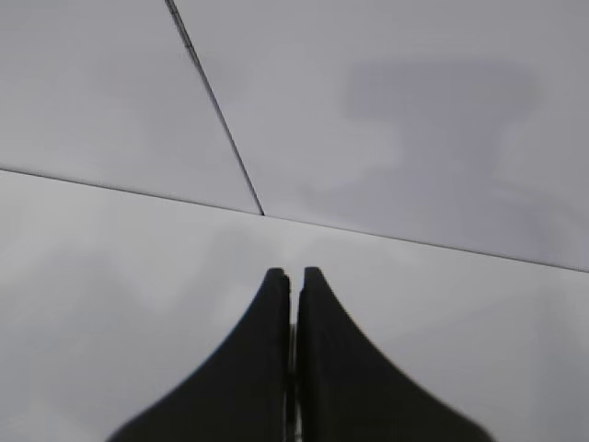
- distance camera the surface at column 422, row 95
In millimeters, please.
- 229 mm
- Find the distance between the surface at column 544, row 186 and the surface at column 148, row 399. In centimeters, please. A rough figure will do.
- 29 cm
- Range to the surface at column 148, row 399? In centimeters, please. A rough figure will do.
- 32 cm
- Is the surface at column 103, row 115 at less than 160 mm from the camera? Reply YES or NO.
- NO
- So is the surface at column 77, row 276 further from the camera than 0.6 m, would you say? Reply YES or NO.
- NO
